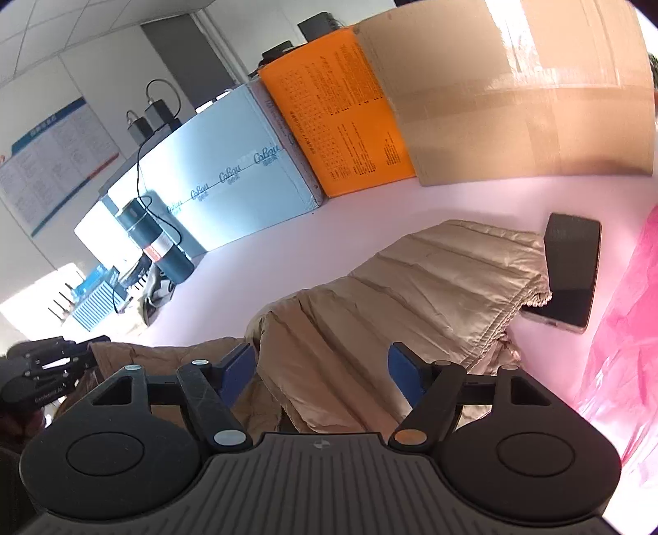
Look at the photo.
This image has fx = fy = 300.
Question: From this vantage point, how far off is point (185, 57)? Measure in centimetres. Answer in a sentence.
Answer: Point (185, 57) sits 289.6cm from the camera.

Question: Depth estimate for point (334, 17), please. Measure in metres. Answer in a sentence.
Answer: From where the picture was taken, point (334, 17) is about 3.150m away.

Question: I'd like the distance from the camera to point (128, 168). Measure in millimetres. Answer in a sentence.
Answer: The camera is separated from point (128, 168) by 602mm.

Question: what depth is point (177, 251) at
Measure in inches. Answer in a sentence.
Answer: The range from the camera to point (177, 251) is 25.8in.

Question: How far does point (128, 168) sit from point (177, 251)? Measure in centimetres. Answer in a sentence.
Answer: The real-world distance between point (177, 251) and point (128, 168) is approximately 24.6cm.

